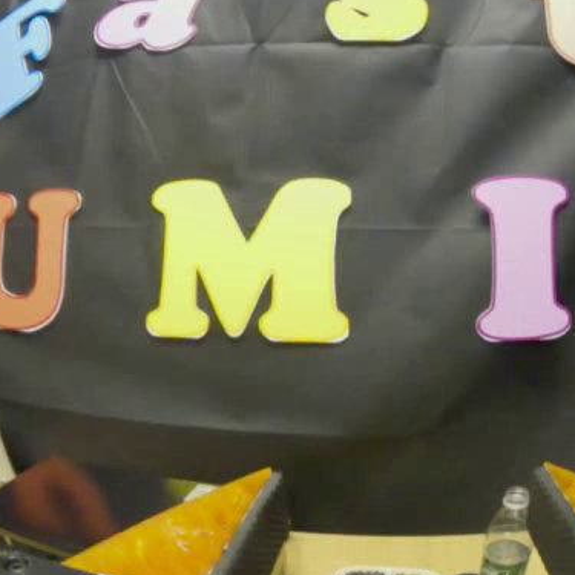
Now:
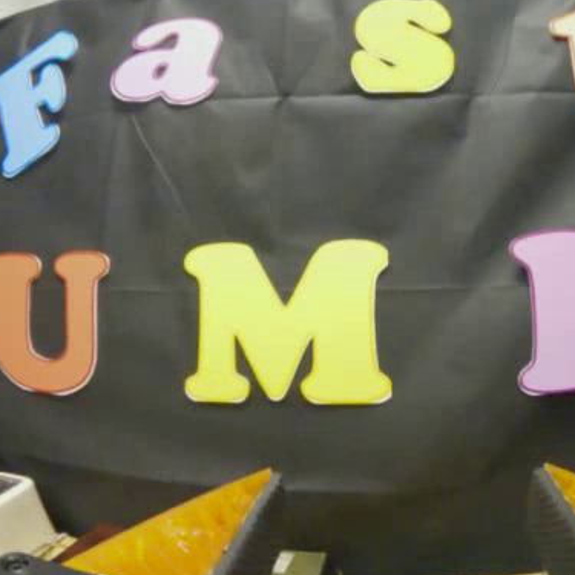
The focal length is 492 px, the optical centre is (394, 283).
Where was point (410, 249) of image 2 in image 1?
[373, 189]
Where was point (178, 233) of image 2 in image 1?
[148, 171]
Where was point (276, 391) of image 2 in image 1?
[235, 327]
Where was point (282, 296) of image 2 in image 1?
[245, 232]
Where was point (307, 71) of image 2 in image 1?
[283, 20]
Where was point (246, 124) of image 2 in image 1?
[220, 69]
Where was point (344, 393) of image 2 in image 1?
[301, 331]
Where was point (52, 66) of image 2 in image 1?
[40, 18]
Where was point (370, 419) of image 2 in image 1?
[326, 359]
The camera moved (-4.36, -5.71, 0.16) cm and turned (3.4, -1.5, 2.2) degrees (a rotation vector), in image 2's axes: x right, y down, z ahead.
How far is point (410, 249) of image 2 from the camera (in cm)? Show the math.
Same point in image 1: (373, 189)
Lens distortion: too large to triangulate
Depth by eye ≈ 74.6 cm
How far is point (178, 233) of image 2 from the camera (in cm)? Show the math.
Same point in image 1: (148, 171)
Lens distortion: too large to triangulate
Depth by eye ≈ 73.5 cm
